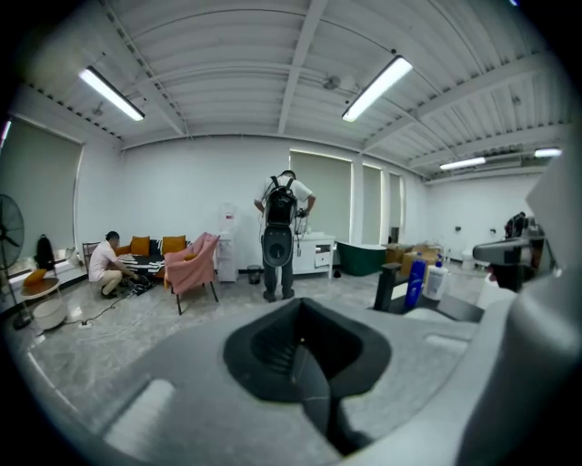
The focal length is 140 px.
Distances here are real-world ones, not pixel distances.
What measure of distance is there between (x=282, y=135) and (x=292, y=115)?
0.42 metres

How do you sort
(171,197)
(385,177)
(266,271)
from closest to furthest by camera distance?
(266,271), (171,197), (385,177)

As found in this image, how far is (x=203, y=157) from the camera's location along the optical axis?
2.12 m

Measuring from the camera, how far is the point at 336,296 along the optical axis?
5.943 feet

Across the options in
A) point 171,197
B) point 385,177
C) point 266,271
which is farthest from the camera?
point 385,177

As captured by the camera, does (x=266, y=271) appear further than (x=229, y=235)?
No

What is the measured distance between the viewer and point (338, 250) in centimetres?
260.3

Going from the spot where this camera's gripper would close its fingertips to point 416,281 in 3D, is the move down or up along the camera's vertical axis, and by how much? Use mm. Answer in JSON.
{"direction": "down", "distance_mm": 146}

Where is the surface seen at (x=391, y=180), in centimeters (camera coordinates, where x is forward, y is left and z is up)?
(336.3, -268.7, 143.7)

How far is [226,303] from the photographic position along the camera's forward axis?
59.43 inches

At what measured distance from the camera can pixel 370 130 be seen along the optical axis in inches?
84.82

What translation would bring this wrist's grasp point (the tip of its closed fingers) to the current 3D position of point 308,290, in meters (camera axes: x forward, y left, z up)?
(1.852, -0.159, -0.852)

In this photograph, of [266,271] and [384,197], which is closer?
[266,271]

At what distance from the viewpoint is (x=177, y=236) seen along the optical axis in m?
2.11

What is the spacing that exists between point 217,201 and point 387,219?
12.971ft

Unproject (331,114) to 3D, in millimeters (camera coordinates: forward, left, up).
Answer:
(1849, -563, 1945)

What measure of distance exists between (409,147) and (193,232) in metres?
4.99

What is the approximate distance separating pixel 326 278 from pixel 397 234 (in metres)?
2.86

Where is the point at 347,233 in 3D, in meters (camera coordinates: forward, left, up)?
(3.142, -1.190, -0.065)

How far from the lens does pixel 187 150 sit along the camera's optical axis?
6.627 feet

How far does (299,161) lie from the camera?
269.4 cm

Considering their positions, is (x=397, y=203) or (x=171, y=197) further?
(x=397, y=203)

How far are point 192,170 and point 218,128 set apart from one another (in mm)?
921

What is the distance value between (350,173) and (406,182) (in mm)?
1993

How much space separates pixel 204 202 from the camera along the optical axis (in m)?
2.21

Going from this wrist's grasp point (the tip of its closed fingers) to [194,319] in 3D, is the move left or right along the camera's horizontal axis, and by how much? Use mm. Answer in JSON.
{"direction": "left", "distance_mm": 1126}

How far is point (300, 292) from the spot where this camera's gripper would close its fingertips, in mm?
1996
